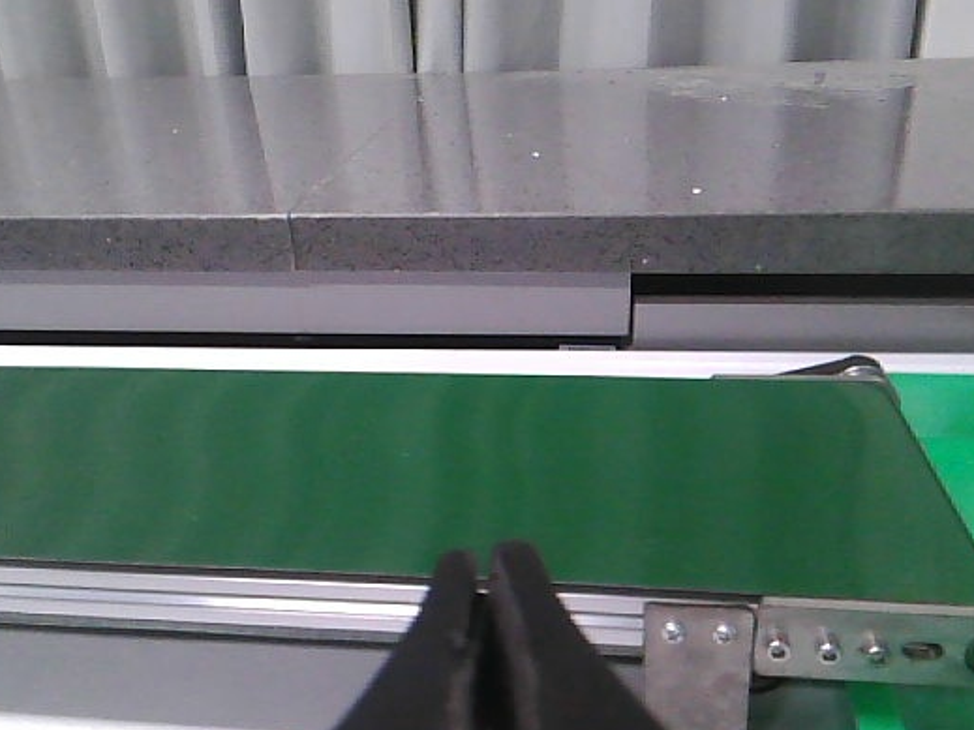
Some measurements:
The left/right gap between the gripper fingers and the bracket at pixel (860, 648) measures 11.1 cm right.
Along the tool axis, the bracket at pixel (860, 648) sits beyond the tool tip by 13.6 cm.
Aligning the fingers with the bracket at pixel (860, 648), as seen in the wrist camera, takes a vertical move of 10.7 cm down.
